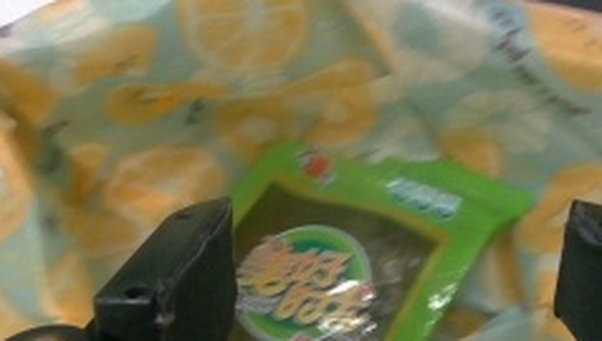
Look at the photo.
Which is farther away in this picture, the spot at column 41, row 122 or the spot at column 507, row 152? the spot at column 507, row 152
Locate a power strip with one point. I don't see the power strip anywhere in the frame.
